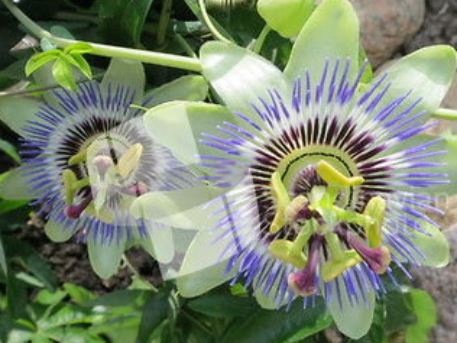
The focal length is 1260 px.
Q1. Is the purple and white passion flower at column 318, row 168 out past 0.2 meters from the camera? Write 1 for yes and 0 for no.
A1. 1

